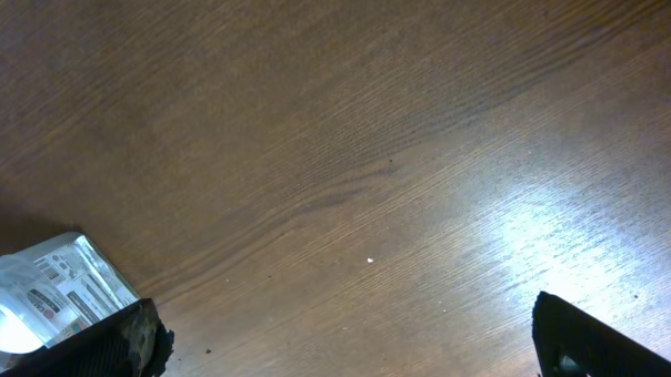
Work out whether point 588,302 or point 177,77 is the more distant one.
(A) point 177,77
(B) point 588,302

B

From this vantage point, how far off is point 163,101?
(A) 29.1 centimeters
(B) 14.2 centimeters
(C) 59.8 centimeters

A

depth from camera for point 530,51
(A) 42.8 centimeters
(B) 100.3 centimeters
(C) 28.0 centimeters
(D) 65.5 centimeters

C

Say whether point 611,196 is located less than 14 centimeters from the camera that shot this.
(A) Yes
(B) No

B

What is the distance between the camera and point 12,115?
(A) 29.5 centimeters
(B) 60.5 centimeters

A

Estimate how far from the lens point 246,177 is.
(A) 11.9 centimeters
(B) 7.5 centimeters
(C) 19.1 centimeters
(D) 30.5 centimeters

D

How far is point 177,77 located from point 12,115?
(A) 14.5 centimeters
(B) 27.1 centimeters

A

